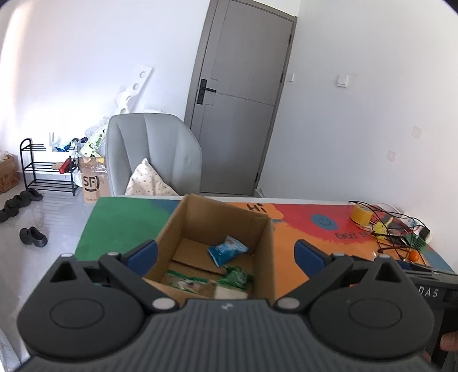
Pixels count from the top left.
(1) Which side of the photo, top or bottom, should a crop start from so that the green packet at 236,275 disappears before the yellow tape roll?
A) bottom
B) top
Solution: A
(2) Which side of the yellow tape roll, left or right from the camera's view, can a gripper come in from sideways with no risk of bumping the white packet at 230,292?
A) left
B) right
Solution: B
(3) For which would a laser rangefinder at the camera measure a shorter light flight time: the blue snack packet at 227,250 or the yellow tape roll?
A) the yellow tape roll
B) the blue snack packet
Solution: B
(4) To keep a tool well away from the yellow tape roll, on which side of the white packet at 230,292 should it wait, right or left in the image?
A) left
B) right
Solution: A
